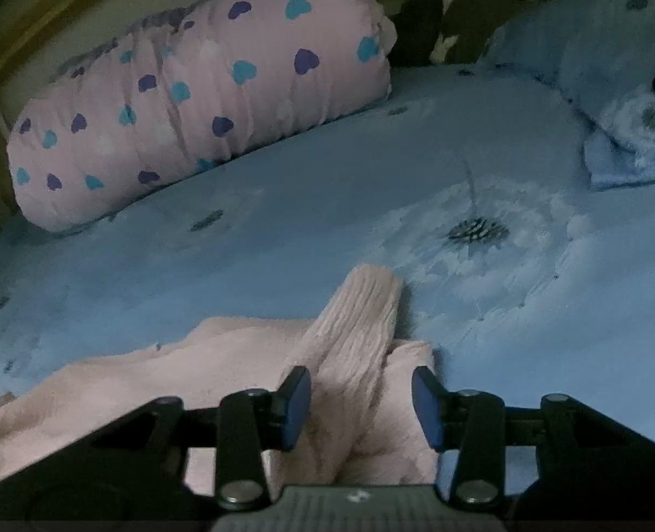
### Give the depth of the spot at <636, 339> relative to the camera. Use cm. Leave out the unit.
16.5

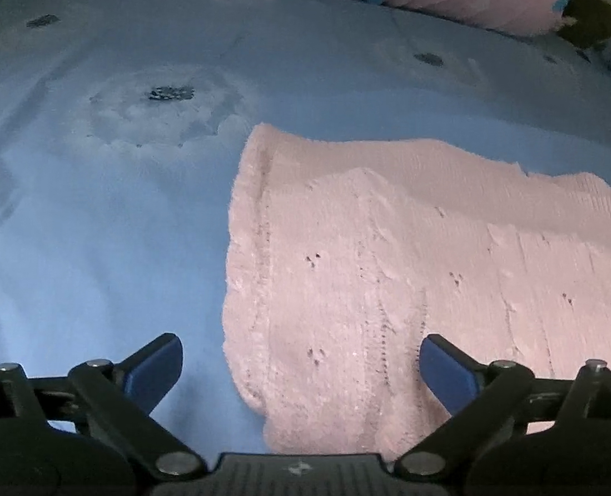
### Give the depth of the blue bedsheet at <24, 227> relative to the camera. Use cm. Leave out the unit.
23.0

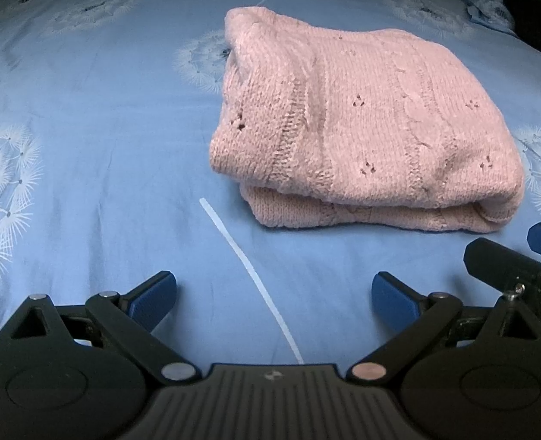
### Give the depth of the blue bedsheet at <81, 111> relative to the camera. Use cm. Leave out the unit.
24.6

